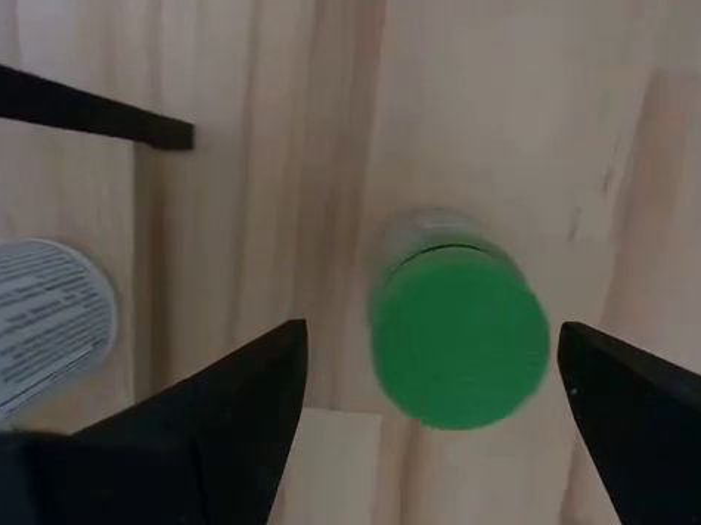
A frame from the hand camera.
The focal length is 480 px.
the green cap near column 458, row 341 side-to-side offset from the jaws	0.004 metres right
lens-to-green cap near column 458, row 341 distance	0.114 metres
